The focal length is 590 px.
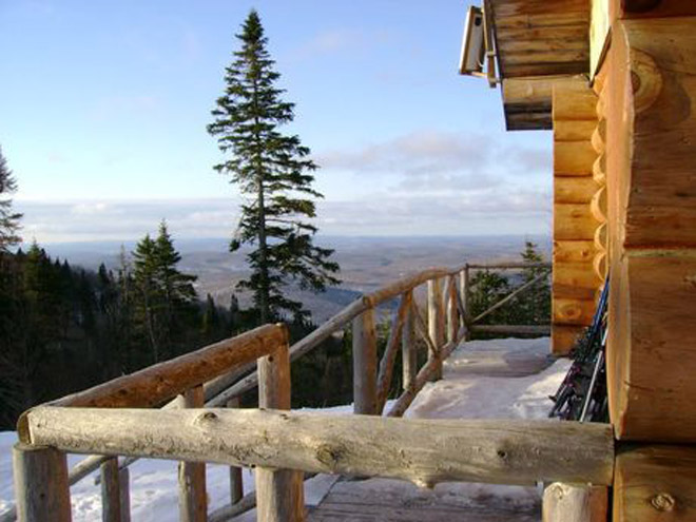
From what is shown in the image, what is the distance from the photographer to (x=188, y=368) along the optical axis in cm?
208

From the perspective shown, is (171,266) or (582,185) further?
(171,266)

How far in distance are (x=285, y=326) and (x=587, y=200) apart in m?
3.83

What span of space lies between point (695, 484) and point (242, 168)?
1854 centimetres

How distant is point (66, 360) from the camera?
96.2 ft

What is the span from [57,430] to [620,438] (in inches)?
56.5

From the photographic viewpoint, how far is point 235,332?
27312 mm

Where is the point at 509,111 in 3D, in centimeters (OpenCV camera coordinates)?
(164, -152, 594)

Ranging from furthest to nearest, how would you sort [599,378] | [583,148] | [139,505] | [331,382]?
[331,382] > [139,505] > [583,148] > [599,378]

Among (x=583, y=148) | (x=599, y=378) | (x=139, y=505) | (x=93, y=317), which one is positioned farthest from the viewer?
(x=93, y=317)

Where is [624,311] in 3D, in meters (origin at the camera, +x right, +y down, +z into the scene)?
(0.60, 0.11, 1.27)

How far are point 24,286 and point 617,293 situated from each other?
1016 inches

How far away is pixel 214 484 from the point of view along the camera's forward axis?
708 centimetres

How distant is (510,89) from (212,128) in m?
14.8

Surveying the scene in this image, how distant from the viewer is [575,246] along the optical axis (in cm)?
547

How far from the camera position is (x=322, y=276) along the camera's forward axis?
19.9 metres

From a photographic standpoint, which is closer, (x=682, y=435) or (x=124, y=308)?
(x=682, y=435)

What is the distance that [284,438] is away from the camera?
1.46 m

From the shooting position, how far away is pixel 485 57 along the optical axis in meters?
5.41

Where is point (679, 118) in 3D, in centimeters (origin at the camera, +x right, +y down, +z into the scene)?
(68, -29, 121)

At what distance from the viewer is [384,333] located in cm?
1983

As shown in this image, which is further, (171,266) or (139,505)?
(171,266)

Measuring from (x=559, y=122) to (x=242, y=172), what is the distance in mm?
14689
